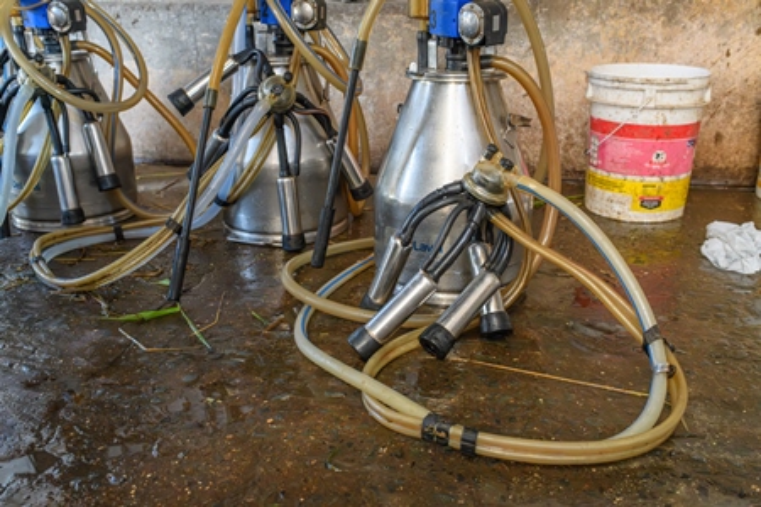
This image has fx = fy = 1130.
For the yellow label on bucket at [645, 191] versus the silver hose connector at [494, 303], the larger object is the yellow label on bucket.
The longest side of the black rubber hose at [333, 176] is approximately 1.3ft.
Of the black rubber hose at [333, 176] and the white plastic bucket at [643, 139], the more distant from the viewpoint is the white plastic bucket.
